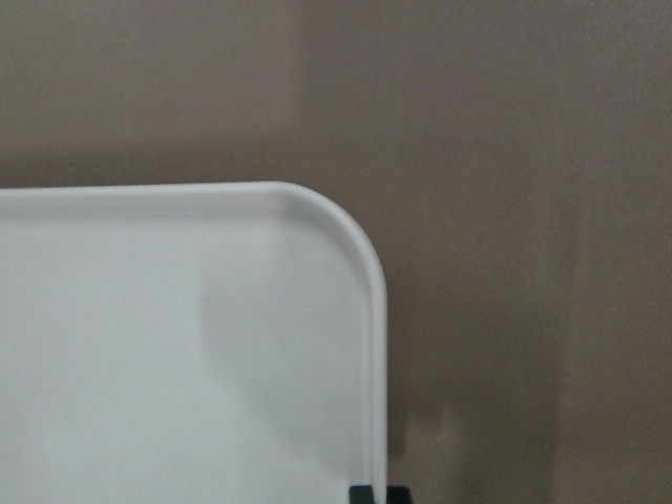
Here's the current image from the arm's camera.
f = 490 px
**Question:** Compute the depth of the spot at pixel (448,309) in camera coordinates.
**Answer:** Around 16.6cm.

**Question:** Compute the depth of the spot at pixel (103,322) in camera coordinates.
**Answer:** Around 18.6cm.

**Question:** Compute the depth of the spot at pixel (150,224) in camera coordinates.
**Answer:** Around 18.2cm.

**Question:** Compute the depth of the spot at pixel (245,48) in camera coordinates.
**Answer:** Around 18.9cm.

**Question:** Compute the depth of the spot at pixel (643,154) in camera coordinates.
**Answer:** Around 14.4cm.

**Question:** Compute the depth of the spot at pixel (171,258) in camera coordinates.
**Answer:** Around 18.0cm.

